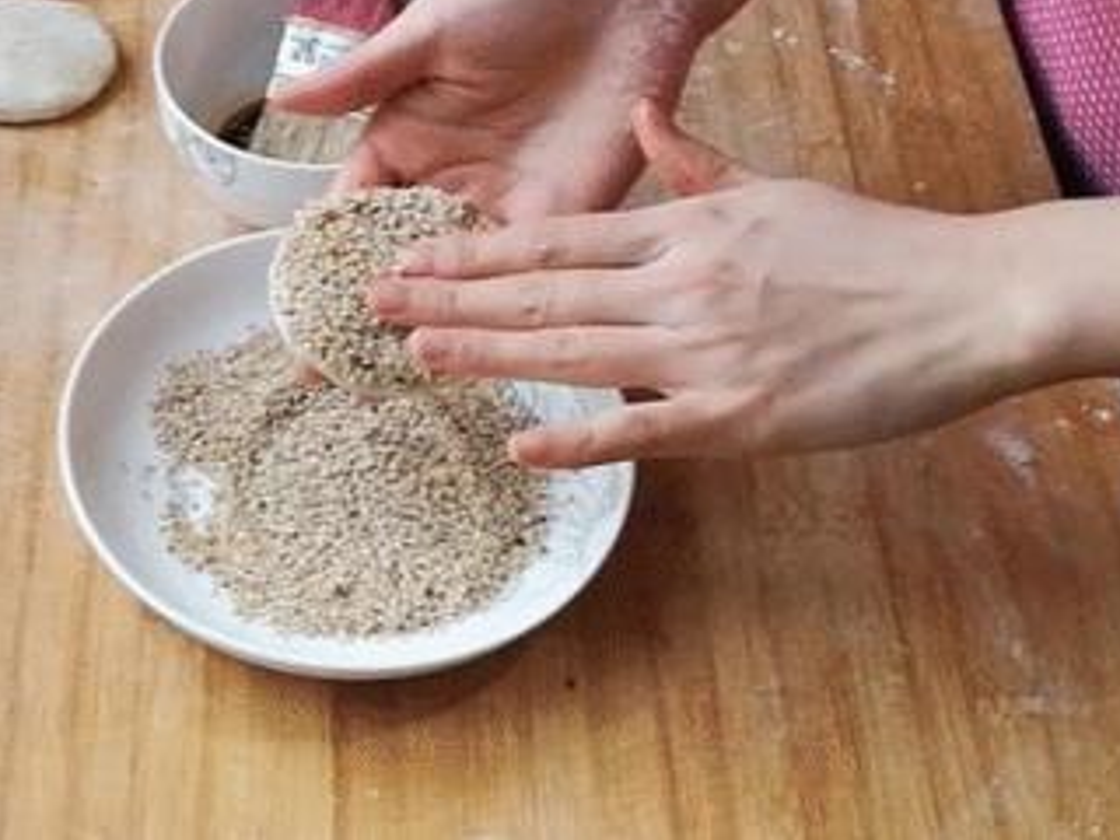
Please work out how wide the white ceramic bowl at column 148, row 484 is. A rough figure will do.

About 19 cm across.

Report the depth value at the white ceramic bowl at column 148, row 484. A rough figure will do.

Roughly 110 cm from the viewpoint.

